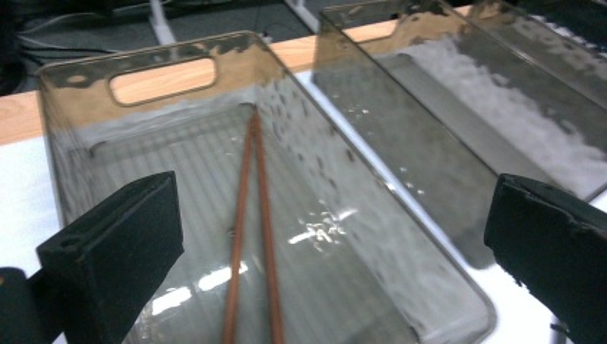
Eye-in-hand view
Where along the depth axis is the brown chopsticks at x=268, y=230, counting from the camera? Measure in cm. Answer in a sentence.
The distance from the camera to the brown chopsticks at x=268, y=230 is 22.3 cm.
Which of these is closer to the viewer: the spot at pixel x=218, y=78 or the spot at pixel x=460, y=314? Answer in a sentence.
Measured from the camera, the closer of the spot at pixel x=218, y=78 and the spot at pixel x=460, y=314 is the spot at pixel x=460, y=314.
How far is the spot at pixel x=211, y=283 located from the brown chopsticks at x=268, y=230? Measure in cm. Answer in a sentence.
Between the spot at pixel x=211, y=283 and the brown chopsticks at x=268, y=230, the distance is 5.1 cm.
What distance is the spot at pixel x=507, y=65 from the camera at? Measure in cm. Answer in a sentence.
The spot at pixel x=507, y=65 sits 30.5 cm from the camera.
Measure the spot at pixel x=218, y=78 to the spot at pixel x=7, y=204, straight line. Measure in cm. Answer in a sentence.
The direct distance between the spot at pixel x=218, y=78 and the spot at pixel x=7, y=204 works out to 18.2 cm.
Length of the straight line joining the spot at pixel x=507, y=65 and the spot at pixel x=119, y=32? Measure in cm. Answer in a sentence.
The straight-line distance between the spot at pixel x=507, y=65 and the spot at pixel x=119, y=32 is 166.8 cm.
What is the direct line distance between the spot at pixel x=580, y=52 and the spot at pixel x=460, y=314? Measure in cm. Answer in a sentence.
The distance separating the spot at pixel x=580, y=52 and the spot at pixel x=460, y=314 is roughly 32.9 cm.
